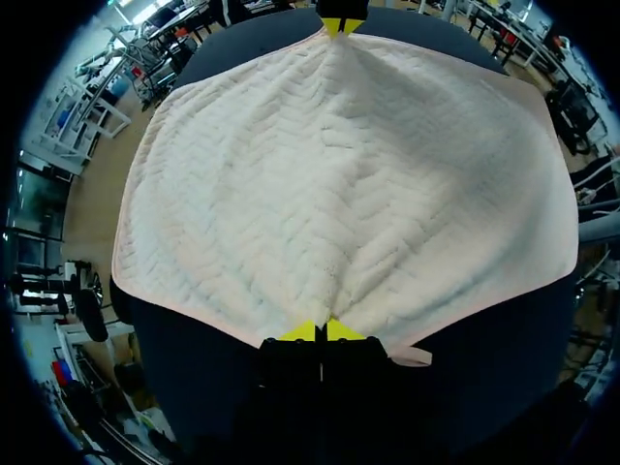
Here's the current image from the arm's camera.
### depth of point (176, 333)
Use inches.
About 6.6 inches.

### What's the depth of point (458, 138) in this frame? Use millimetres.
About 158 millimetres.

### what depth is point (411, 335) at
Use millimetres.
About 125 millimetres.

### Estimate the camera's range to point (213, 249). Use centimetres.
About 16.7 centimetres.

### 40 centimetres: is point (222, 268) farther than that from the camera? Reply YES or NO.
NO.

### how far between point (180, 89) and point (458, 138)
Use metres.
About 0.408 metres.

